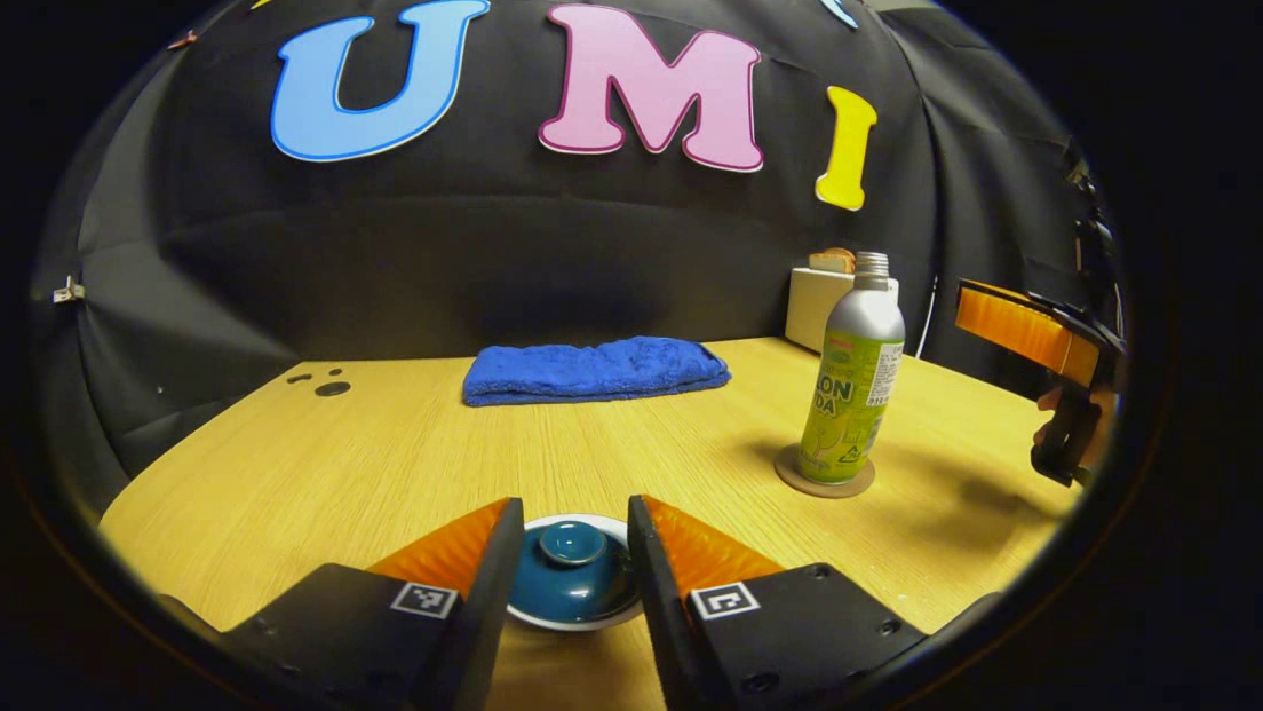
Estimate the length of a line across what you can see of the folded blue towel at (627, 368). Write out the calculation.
Actual size ≈ 30.4 cm
Edge pixels: (464, 379), (725, 362)
Size in the image = √((725 − 464)² + (379 − 362)²) = 262 px
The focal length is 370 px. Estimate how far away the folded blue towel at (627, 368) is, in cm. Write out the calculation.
Depth = focal length × actual size ÷ size in the image = 370 × 30.4 ÷ 262 = 42.9 cm
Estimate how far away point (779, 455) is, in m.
0.258
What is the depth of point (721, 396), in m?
0.395
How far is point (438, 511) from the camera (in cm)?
20.4
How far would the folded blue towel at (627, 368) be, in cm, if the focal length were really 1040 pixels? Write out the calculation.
Depth = focal length × actual size ÷ size in the image = 1040 × 30.4 ÷ 262 = 120.7 cm
